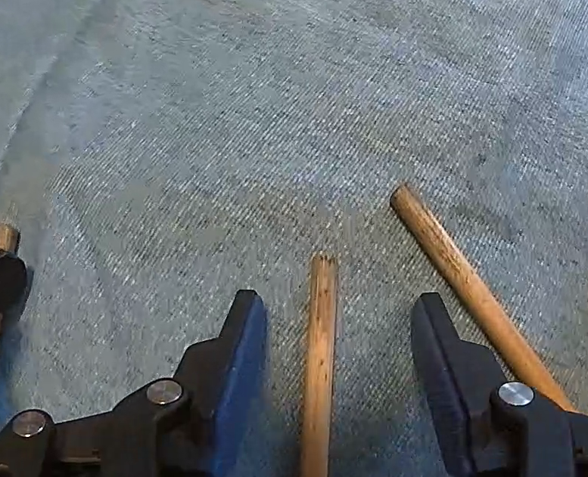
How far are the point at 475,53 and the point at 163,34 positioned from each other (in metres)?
0.114

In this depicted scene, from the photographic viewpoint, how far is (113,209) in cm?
13.9

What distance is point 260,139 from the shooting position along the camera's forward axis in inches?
5.54

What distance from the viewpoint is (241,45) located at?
151mm

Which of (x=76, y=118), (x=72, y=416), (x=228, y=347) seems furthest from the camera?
(x=76, y=118)

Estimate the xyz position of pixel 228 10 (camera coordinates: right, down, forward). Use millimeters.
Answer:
(-26, -83, 156)

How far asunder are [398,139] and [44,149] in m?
0.122

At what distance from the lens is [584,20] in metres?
0.143

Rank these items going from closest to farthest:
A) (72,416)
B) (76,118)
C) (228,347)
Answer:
(228,347)
(72,416)
(76,118)

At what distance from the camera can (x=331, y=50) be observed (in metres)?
0.147

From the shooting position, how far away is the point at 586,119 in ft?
0.435

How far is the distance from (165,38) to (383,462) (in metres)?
0.156

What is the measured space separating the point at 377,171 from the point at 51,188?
0.355 feet

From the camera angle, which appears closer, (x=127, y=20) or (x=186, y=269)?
(x=186, y=269)

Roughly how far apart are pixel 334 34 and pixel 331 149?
0.045m

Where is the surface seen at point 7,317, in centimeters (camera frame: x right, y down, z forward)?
(-9.6, 2.9, 13.3)

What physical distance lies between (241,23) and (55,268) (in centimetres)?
10.6

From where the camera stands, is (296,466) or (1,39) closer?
(296,466)

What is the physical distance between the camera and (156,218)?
0.449ft

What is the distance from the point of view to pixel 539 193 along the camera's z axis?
0.128 metres

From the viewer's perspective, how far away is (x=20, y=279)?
0.129 m

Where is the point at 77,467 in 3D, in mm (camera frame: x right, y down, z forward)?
(-40, 43, 71)

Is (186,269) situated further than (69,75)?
No
